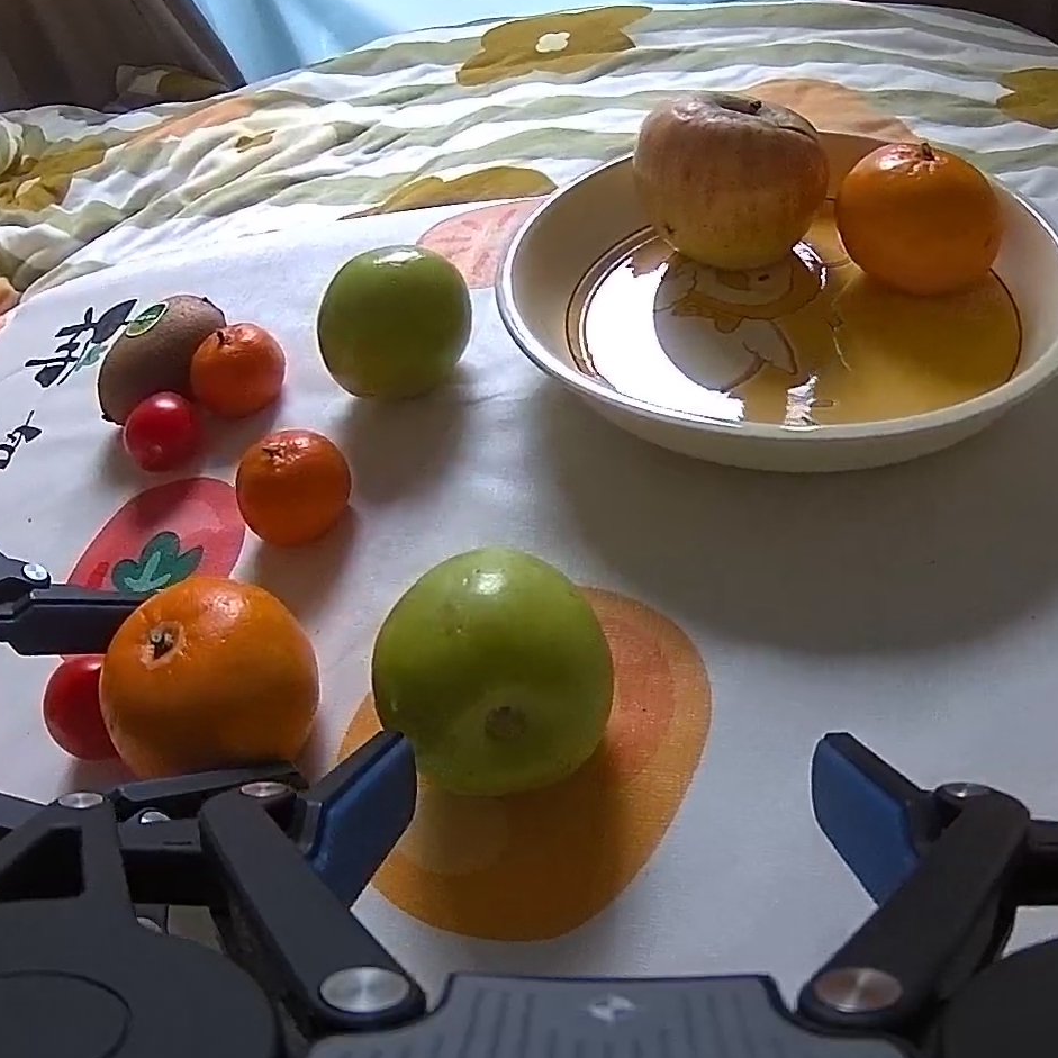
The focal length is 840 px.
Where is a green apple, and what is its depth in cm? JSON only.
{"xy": [493, 666], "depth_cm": 16.1}
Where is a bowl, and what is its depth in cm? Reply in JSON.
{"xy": [786, 367], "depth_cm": 26.2}
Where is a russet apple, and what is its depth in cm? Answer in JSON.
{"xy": [730, 174], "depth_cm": 25.6}
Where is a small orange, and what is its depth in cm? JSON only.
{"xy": [918, 215], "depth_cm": 24.8}
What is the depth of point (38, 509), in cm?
29.0
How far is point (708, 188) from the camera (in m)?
0.261
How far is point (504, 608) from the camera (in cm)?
16.4
